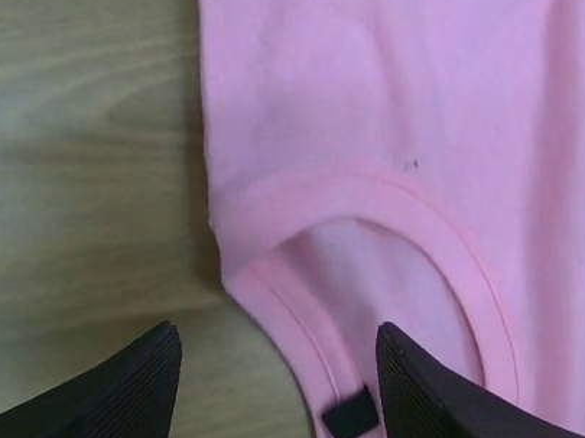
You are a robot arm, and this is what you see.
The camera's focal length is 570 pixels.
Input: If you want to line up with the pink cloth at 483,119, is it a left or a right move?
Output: right
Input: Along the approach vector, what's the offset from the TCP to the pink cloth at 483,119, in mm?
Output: 97
